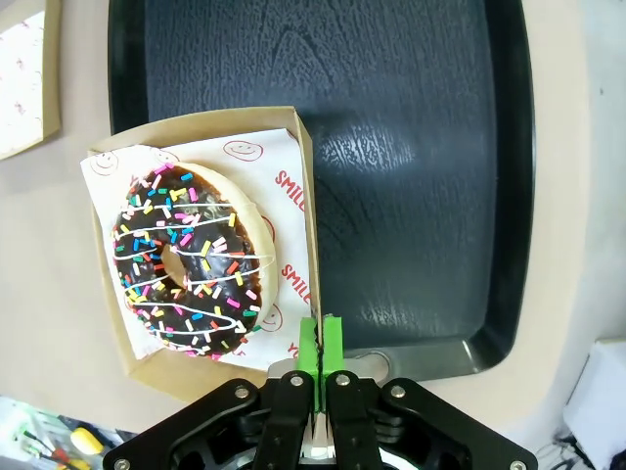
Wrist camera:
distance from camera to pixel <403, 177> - 9.2 in
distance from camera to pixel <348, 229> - 9.7 in
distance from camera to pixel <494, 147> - 8.9 in
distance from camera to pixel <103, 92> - 9.0 in
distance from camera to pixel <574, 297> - 10.3 in
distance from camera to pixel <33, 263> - 10.9 in
